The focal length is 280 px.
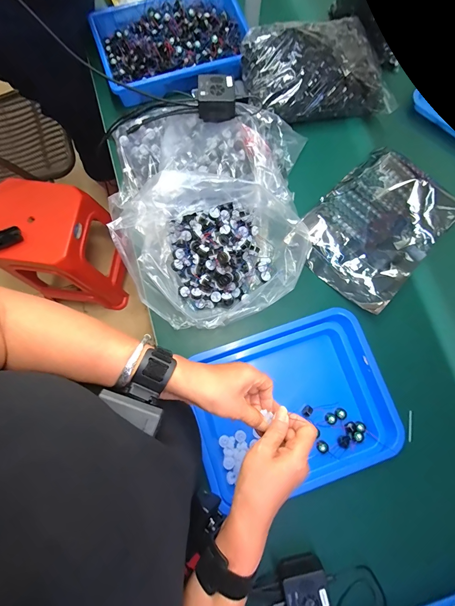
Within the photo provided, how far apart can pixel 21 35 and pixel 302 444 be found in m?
0.933

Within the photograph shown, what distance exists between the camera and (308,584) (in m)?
0.475

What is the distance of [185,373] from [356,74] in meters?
0.761

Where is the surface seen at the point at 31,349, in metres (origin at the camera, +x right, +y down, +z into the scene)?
(-0.180, 0.043, 0.257)

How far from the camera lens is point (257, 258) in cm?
59.9

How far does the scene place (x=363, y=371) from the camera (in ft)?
1.853

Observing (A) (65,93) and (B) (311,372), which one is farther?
(A) (65,93)

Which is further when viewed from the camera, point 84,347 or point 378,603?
point 378,603

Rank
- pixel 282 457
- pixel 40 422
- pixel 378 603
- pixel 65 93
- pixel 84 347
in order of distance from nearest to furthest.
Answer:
pixel 40 422
pixel 84 347
pixel 282 457
pixel 378 603
pixel 65 93

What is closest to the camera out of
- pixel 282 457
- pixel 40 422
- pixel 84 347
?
pixel 40 422

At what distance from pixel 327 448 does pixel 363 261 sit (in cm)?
39.1

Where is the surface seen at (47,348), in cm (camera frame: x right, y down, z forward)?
(-17.0, 4.3, 26.2)

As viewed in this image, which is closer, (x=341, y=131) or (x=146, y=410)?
(x=146, y=410)

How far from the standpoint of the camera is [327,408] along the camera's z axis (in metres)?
0.567

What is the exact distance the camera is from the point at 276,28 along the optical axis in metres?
0.642

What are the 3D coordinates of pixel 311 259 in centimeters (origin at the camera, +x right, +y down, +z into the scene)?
(18.9, -9.8, 63.0)

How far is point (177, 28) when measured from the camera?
0.691 m

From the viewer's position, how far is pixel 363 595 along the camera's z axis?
49.7cm

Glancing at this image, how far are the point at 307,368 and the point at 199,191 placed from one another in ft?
1.327

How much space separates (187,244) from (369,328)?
443 millimetres

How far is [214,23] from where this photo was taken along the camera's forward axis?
69.0 cm

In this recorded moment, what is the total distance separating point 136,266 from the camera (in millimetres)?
558

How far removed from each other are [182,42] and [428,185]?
0.667 metres
